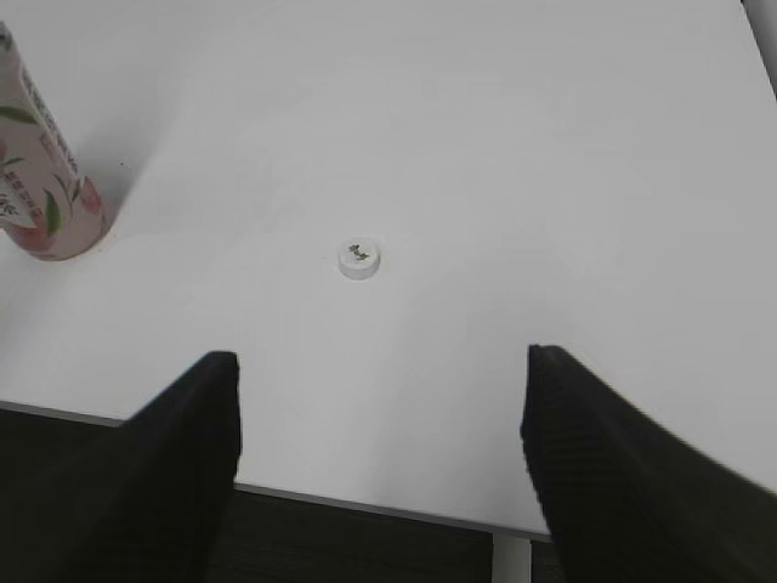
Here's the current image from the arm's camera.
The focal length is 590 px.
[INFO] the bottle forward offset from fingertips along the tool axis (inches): 10.6
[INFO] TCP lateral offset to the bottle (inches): left 8.2
